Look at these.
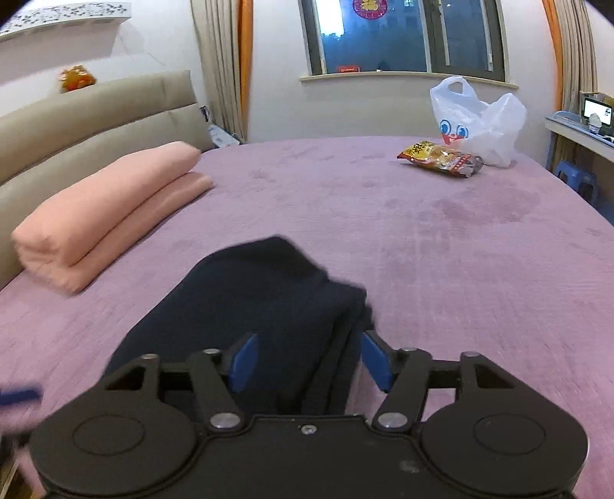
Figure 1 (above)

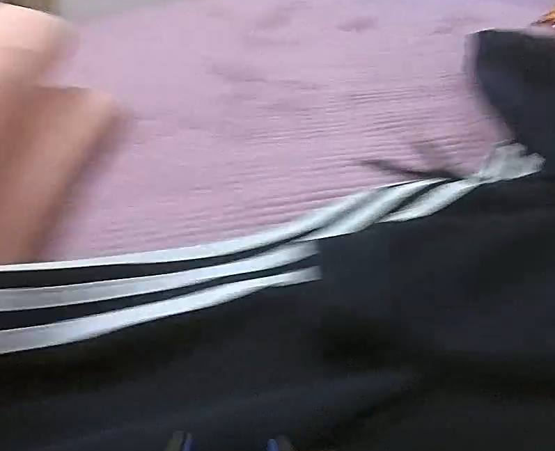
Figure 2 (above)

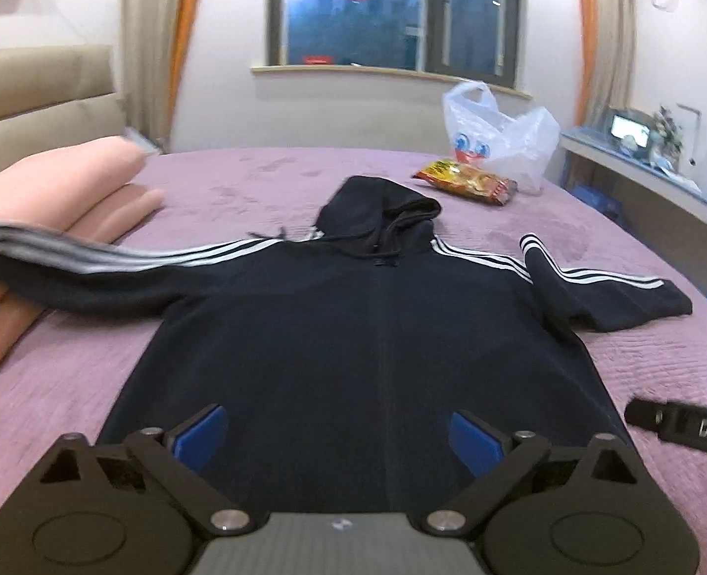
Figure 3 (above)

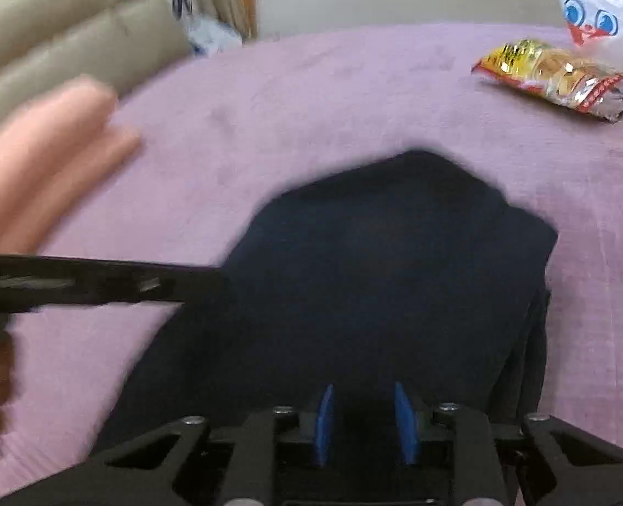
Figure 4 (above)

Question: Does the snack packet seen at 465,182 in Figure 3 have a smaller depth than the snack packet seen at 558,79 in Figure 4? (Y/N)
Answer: N.

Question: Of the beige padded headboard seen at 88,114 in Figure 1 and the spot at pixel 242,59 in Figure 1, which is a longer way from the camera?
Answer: The spot at pixel 242,59 in Figure 1.

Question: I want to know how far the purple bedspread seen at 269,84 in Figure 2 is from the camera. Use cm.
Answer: 62.2 cm.

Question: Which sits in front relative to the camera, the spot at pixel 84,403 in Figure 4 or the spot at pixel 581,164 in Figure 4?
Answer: The spot at pixel 84,403 in Figure 4.

